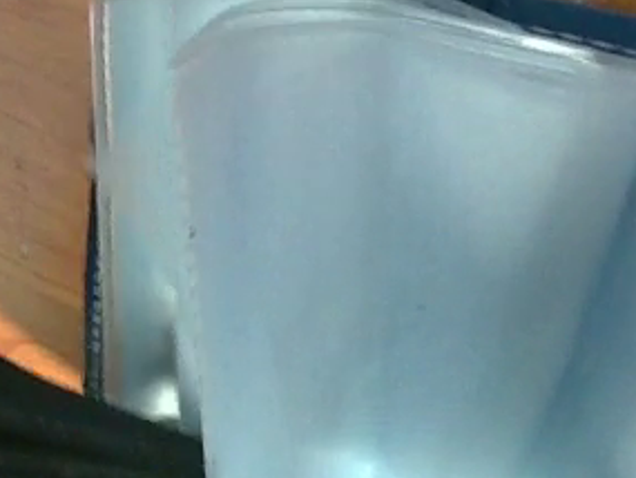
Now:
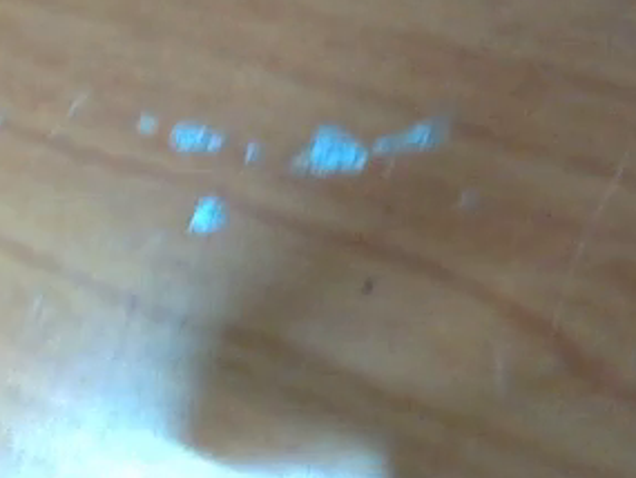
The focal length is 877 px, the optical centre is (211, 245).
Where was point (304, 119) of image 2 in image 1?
out of view
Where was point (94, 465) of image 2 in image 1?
out of view
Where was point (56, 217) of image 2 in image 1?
out of view
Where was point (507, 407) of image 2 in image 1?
out of view
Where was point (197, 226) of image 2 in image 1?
out of view
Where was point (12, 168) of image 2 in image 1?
out of view
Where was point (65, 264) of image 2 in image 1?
out of view
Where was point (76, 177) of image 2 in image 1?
out of view
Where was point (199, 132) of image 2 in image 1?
out of view
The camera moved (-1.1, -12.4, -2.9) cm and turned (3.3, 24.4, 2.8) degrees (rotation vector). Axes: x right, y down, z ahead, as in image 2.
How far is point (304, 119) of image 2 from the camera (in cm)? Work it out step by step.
Match in image 1: out of view, so can't triangulate
Estimated depth ≈ 9.5 cm
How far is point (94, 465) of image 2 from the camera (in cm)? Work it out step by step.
Match in image 1: out of view, so can't triangulate
Estimated depth ≈ 11.5 cm
